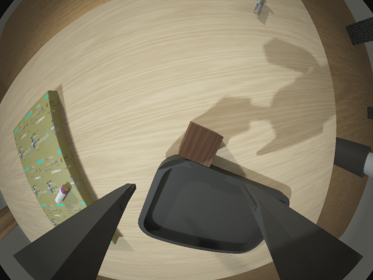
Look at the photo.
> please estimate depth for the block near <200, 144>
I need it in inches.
The depth is 4.3 in.
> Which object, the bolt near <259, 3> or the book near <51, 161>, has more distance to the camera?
That's the book.
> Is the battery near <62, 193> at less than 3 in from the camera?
No.
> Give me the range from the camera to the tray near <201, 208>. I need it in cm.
It's 15.0 cm away.
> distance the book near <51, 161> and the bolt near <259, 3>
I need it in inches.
Somewhere around 13.2 in.
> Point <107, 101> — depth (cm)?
The depth is 12.8 cm.
